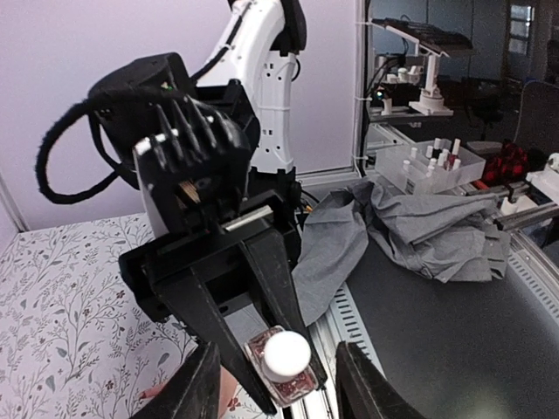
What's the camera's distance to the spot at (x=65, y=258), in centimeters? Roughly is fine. Relative to the camera, the spot at (x=65, y=258) sits at a depth of 55 cm.
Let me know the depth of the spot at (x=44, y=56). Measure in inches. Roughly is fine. The depth of the spot at (x=44, y=56) is 19 in.
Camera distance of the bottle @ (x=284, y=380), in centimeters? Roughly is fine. The bottle @ (x=284, y=380) sits 10 cm from the camera.
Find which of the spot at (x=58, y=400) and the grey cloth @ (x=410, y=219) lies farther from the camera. For the spot at (x=58, y=400) versus the grey cloth @ (x=410, y=219), the deeper object is the grey cloth @ (x=410, y=219).
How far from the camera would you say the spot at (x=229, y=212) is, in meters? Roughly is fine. In this image, the depth of the spot at (x=229, y=212) is roughly 0.12 m.
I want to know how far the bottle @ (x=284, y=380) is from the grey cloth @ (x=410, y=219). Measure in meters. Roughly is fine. The estimated distance from the grey cloth @ (x=410, y=219) to the bottle @ (x=284, y=380) is 0.45 m.
